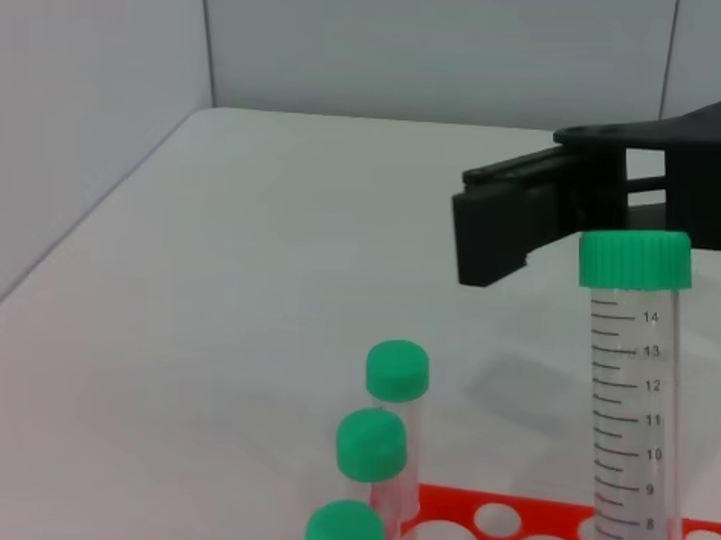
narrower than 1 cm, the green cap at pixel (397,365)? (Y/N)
N
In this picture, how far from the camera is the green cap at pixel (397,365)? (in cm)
About 30 cm
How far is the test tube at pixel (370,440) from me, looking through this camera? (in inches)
About 11 in
